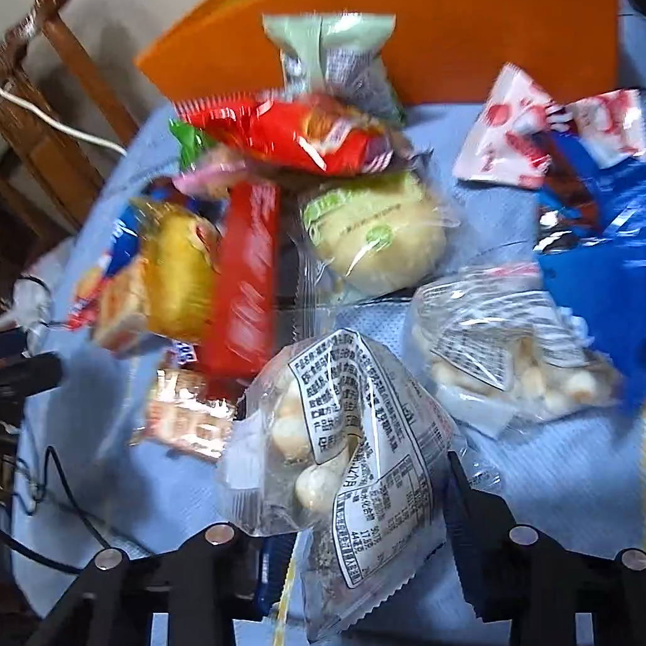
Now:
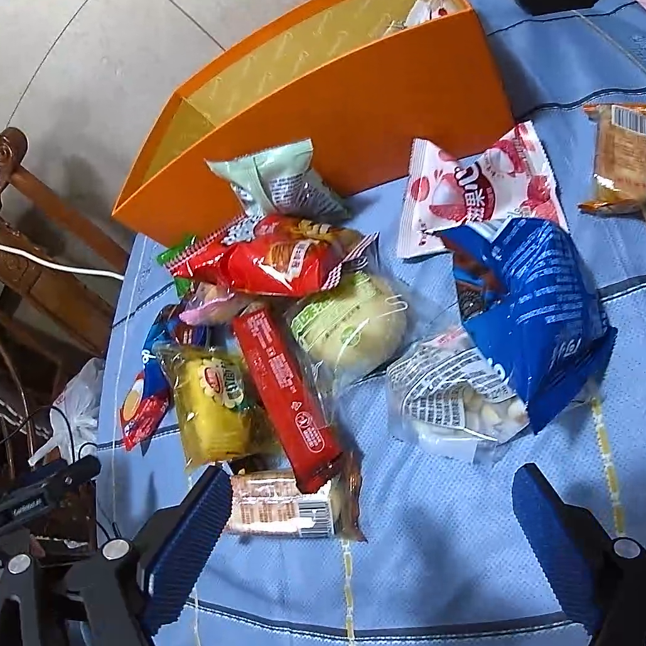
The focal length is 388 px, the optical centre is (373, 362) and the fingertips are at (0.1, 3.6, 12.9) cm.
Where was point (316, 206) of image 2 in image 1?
[369, 101]
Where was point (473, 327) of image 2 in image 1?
[551, 264]
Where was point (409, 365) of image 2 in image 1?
[454, 289]
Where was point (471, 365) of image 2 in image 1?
[539, 309]
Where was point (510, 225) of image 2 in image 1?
[626, 160]
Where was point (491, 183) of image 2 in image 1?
[580, 133]
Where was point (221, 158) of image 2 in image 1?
[284, 13]
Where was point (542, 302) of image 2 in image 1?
out of view
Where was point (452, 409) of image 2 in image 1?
[497, 360]
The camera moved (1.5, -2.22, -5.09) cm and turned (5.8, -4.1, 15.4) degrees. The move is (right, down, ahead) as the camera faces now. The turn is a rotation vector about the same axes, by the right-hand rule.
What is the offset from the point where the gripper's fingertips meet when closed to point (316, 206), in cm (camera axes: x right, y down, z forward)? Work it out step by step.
Same point in image 1: (369, 101)
Lens distortion: too large to triangulate
Estimated depth: about 26.6 cm
Right of the camera: about -4.2 cm
Down from the camera: about -11.4 cm
Offset = (right, down, depth) - fingertips = (-4.2, -11.4, 26.6) - (0.1, 3.6, 12.9) = (-4.3, -15.0, 13.7) cm
Would closing now pinch that exact spot? no
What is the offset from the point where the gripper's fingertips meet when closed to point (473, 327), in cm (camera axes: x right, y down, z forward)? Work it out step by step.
Same point in image 1: (551, 264)
Lens distortion: too large to triangulate
Estimated depth: about 17.2 cm
Right of the camera = (x - centre x) * depth / focal length = (473 - 373) * 17.2 / 388 = 4.4 cm
Down from the camera = (y - centre y) * depth / focal length = (327 - 362) * 17.2 / 388 = -1.6 cm
Offset = (right, down, depth) - fingertips = (4.4, -1.6, 17.2) - (0.1, 3.6, 12.9) = (4.3, -5.2, 4.3) cm
Would closing now pinch that exact spot? no
